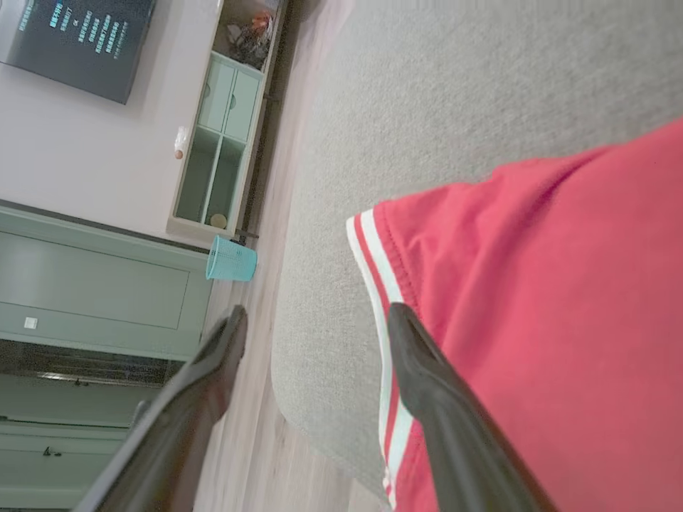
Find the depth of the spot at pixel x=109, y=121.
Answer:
2.035 meters
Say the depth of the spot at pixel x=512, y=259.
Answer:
0.138 meters
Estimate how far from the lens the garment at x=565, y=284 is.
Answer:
0.122 meters
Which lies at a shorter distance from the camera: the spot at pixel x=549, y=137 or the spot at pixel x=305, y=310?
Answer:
the spot at pixel x=549, y=137
